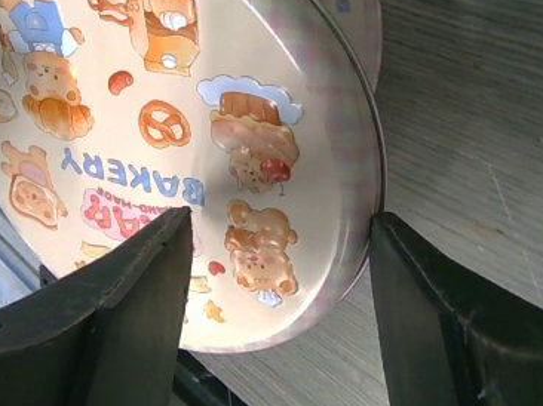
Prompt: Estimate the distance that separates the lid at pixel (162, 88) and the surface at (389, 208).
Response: 4.1 in

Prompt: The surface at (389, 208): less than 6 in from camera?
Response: no

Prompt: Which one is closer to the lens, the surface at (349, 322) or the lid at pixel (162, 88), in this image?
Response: the lid at pixel (162, 88)

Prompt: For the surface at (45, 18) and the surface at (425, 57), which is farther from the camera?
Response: the surface at (425, 57)

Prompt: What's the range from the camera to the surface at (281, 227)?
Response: 5.8 in

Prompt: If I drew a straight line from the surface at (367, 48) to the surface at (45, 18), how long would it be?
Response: 3.8 in

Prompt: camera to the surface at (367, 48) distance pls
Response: 7.3 in

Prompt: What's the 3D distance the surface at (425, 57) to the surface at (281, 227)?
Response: 3.2 in

